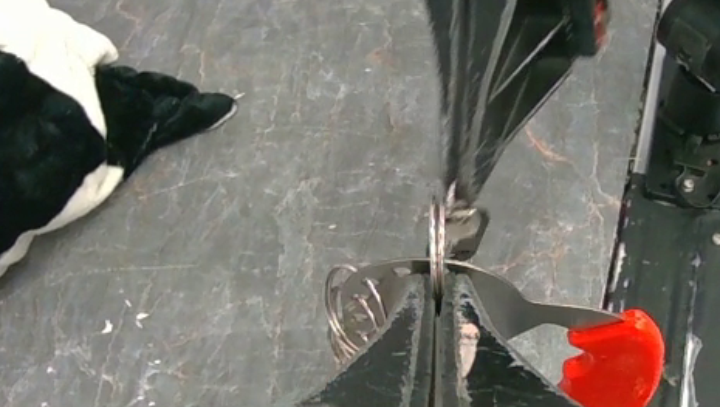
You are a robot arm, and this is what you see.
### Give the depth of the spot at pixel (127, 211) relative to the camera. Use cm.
59 centimetres

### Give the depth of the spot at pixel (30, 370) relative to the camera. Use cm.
51 centimetres

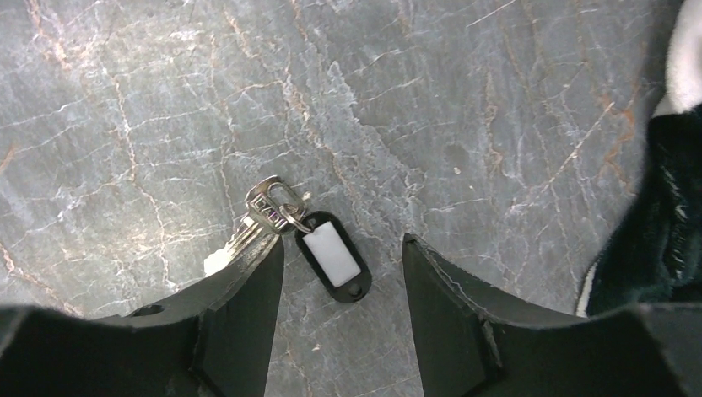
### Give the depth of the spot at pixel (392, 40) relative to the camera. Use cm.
16 centimetres

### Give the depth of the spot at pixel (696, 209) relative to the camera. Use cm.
18 centimetres

